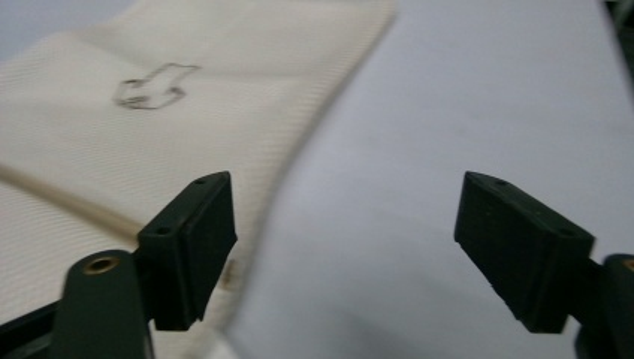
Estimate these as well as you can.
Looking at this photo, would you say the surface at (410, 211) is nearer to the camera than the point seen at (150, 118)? Yep.
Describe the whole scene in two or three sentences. A piece of cream textured fabric lies on a pale, smooth surface, with a thin bent metal wire or clip resting on it. Two dark gripper fingers reach in from the lower left and lower right. The picture is somewhat blurry, and a dark area shows at the upper right edge.
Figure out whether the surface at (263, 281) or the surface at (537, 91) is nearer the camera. The surface at (263, 281).
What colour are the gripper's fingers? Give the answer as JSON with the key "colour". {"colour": "black"}
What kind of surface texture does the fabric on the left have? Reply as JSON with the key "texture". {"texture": "fine woven or ribbed"}
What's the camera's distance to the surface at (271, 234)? 16.5 cm.
